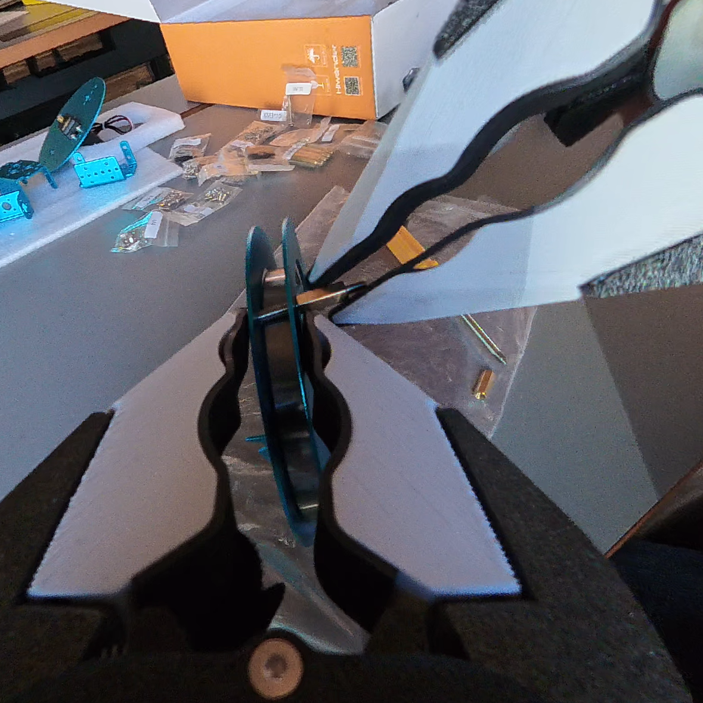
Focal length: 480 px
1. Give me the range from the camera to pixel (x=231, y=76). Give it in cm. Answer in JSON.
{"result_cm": 52.7}
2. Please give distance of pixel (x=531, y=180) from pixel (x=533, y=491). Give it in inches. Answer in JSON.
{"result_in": 13.5}
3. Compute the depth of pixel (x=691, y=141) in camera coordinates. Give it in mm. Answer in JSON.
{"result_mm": 101}
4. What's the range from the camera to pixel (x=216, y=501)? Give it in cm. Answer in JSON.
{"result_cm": 7.2}
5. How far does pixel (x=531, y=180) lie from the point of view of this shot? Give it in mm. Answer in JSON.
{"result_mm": 377}
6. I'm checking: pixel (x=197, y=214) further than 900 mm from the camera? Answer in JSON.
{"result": false}
